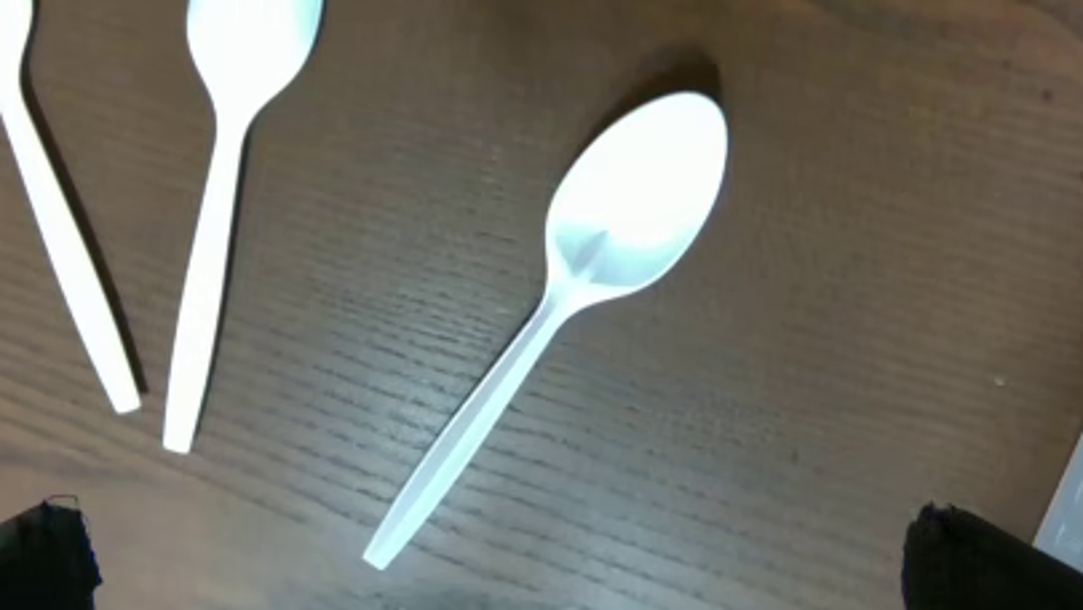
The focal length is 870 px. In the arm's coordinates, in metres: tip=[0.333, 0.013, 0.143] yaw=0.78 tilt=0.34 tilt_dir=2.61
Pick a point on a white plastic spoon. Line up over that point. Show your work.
White plastic spoon: pixel (637, 191)
Where the gripper would land: (534, 297)
Offset right in the picture ≈ 0.027 m
Offset up in the picture ≈ 0.031 m
Picture right, in the arm's axes = (cos(yaw), sin(yaw)) = (cos(0.78), sin(0.78)) = (0.711, 0.703)
Picture up, in the arm's axes = (-sin(yaw), cos(yaw)) = (-0.703, 0.711)
Move = offset right × picture right + offset up × picture up = 0.027 × (0.711, 0.703) + 0.031 × (-0.703, 0.711) = (-0.003, 0.041) m
New position = tip + move = (0.333, 0.013) + (-0.003, 0.041) = (0.330, 0.054) m
Distance to move = √((-0.003)² + 0.041²) = 0.041 m
Lined up before moving (within 0.02 m)? 0.041 ≥ 0.02, so no
